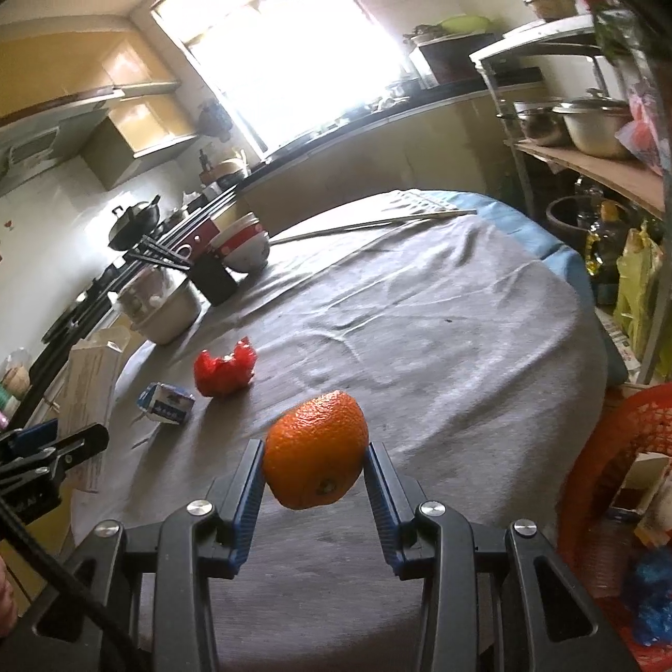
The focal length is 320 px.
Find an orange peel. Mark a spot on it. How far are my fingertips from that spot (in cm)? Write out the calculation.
Where the fingertips would meet: at (314, 452), depth ≈ 12.9 cm
Orange peel: at (315, 455), depth ≈ 10.7 cm
Ahead = object depth − fingertip depth = 10.7 − 12.9 = -2.2 cm
Right of the fingertips ≈ 0.0 cm
Down from the fingertips ≈ -0.5 cm
Straight-line distance = √(ahead² + right² + down²) = √((-2.2)² + 0.0² + (-0.5)²) = 2.3 cm
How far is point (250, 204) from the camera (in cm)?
157.8
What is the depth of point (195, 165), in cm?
187.4
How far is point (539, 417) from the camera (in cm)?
16.1
